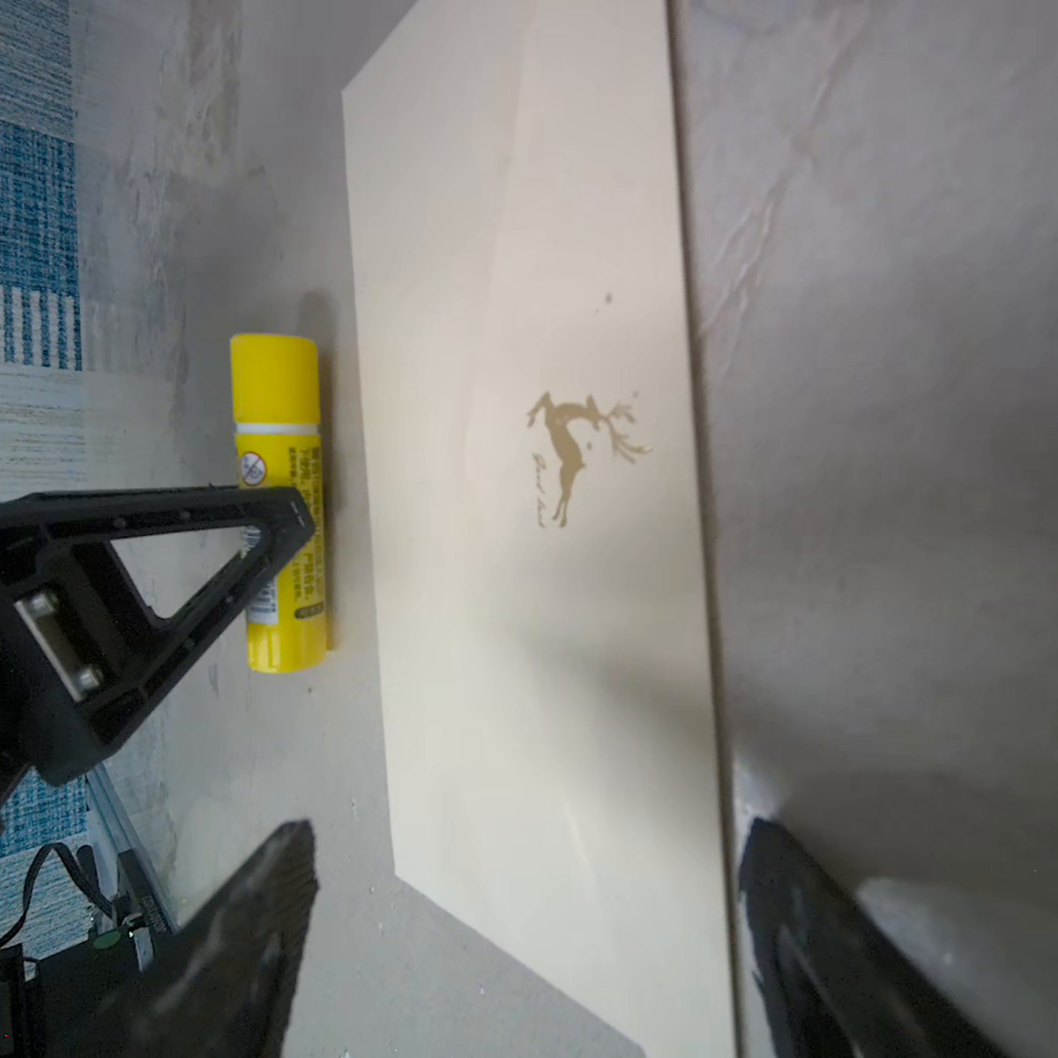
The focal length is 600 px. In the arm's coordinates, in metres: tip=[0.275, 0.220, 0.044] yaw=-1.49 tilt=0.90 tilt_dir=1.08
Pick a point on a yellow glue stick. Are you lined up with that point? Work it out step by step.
Yellow glue stick: at (278, 398)
Spot straight below the gripper: (633, 799)
Offset right in the image ≈ -0.119 m
Offset up in the image ≈ 0.083 m
Image right, in the arm's axes = (cos(yaw), sin(yaw)) = (cos(-1.49), sin(-1.49)) = (0.081, -0.997)
Image up, in the arm's axes = (-sin(yaw), cos(yaw)) = (0.997, 0.081)
Move = offset right × image right + offset up × image up = -0.119 × (0.081, -0.997) + 0.083 × (0.997, 0.081) = (0.073, 0.125) m
Target = tip + move = (0.275, 0.220) + (0.073, 0.125) = (0.348, 0.345) m
Length of the move = √(0.073² + 0.125²) = 0.145 m
Lined up (within 0.02 m)? 0.145 ≥ 0.02, so no
